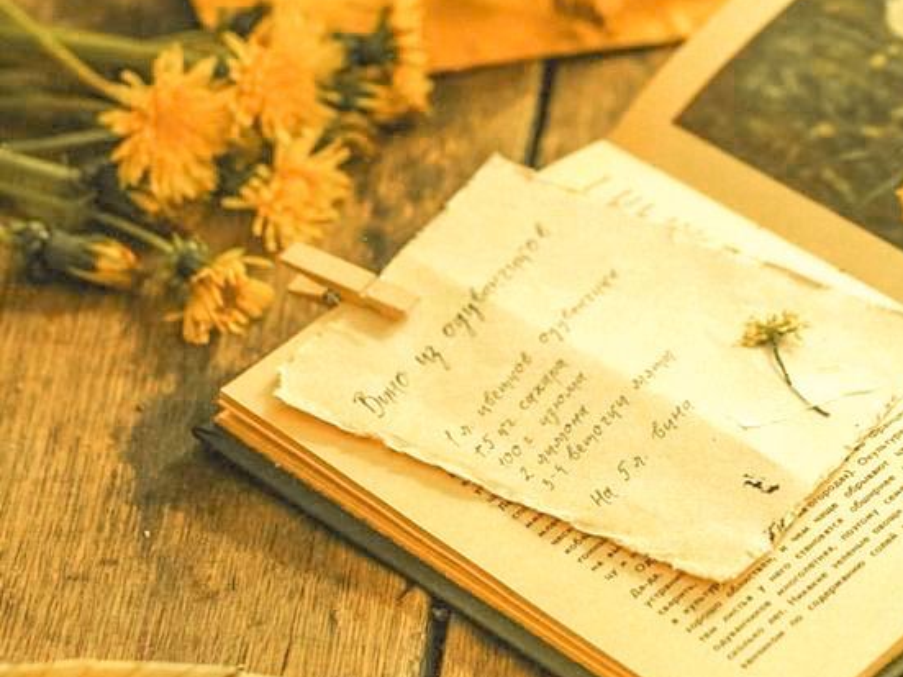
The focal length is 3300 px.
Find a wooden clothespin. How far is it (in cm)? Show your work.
Location: (344, 282)
Edges: (279, 258), (412, 308)
Apparent span = √((412 - 279)² + (308 - 258)²) = 142 px
Real span ≈ 2.9 cm
Distance from the camera = focal length × real span / apparent span = 3300 × 2.9 / 142 = 67.4 cm
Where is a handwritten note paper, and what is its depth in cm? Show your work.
Location: (612, 371)
Edges: (322, 327), (882, 415)
Apparent span = √((882 - 322)² + (415 - 327)²) = 567 px
Real span ≈ 11.5 cm
Distance from the camera = focal length × real span / apparent span = 3300 × 11.5 / 567 = 66.9 cm
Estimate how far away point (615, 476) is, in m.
0.65
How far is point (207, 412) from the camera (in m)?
0.68
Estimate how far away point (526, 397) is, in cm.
66.3
